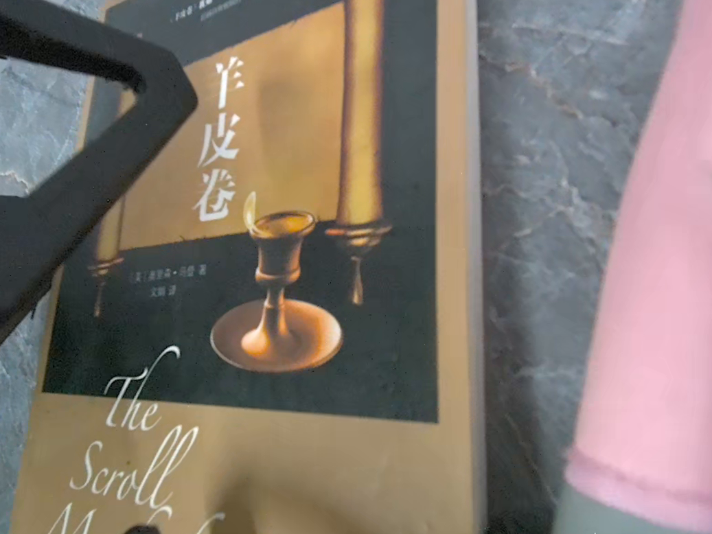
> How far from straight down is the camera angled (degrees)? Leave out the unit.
27
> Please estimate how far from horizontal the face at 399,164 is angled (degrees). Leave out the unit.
5
